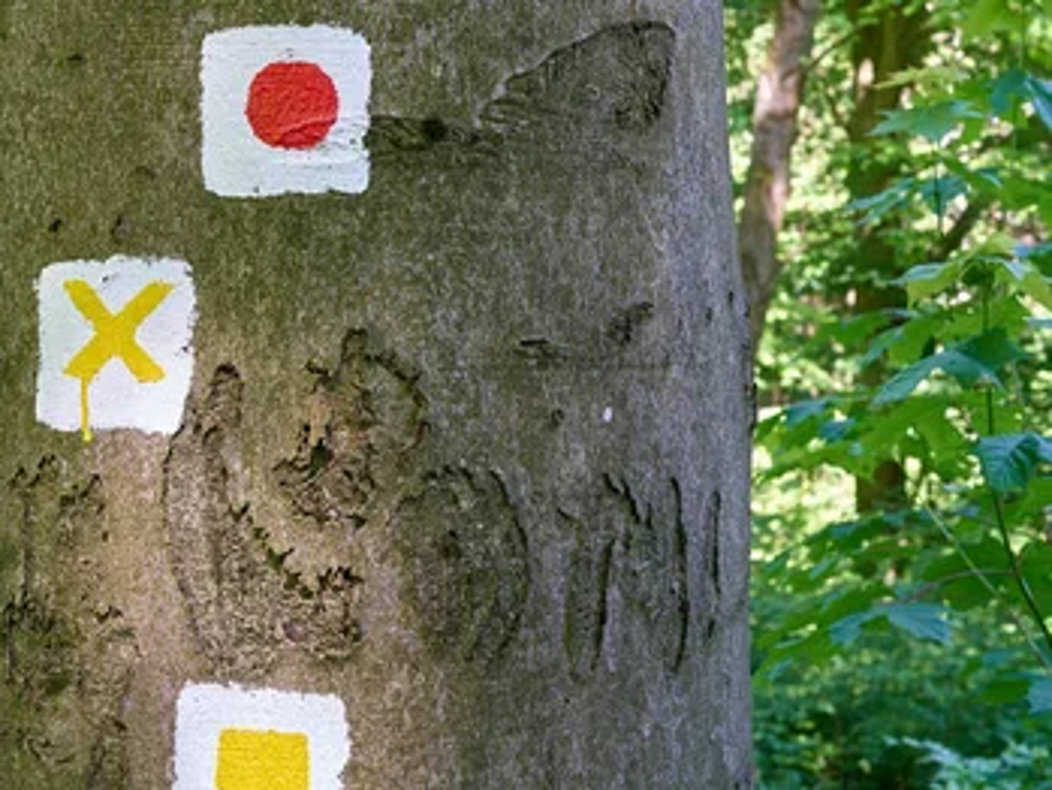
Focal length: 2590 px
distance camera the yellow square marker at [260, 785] It's 4.9 feet away.
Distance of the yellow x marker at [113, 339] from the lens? Its depth is about 5.1 feet.
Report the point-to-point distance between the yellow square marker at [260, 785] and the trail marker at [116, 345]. approx 0.9 feet
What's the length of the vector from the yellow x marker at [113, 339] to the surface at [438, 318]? Roughly 0.6 feet.
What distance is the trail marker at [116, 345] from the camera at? It's about 5.1 feet away.
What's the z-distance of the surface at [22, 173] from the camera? Looks like 5.2 feet.
